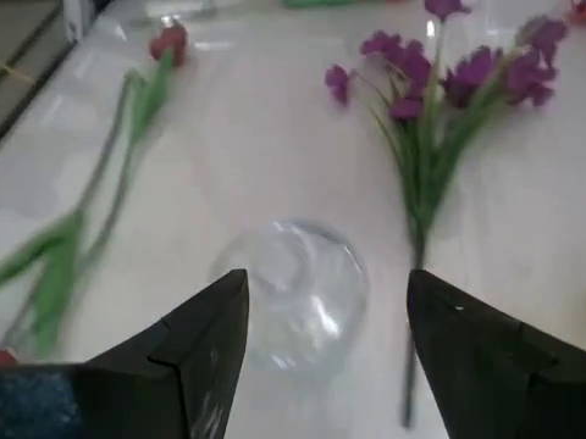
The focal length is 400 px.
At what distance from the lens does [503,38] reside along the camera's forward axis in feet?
1.22

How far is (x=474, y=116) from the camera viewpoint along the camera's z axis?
0.957 feet

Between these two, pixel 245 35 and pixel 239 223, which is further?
pixel 245 35

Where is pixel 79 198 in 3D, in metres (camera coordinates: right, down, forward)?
(-0.174, -0.018, 0.319)

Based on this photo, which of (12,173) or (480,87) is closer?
(480,87)

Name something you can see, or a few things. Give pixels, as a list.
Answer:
- clear vase [294,293]

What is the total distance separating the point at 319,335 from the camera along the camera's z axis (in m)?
0.23

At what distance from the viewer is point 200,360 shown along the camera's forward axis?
0.07 meters

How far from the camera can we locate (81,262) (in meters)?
0.28

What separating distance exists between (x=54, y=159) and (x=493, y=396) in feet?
1.27

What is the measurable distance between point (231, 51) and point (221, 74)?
0.04 metres

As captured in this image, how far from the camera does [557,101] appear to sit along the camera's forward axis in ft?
1.04

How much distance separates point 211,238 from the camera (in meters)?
0.28

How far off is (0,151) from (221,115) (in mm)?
213

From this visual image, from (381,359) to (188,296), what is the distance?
4.96 inches

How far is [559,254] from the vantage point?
0.24m

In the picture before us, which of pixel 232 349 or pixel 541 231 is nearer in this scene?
pixel 232 349

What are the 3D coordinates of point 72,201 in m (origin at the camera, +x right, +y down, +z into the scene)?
(-0.179, -0.014, 0.317)
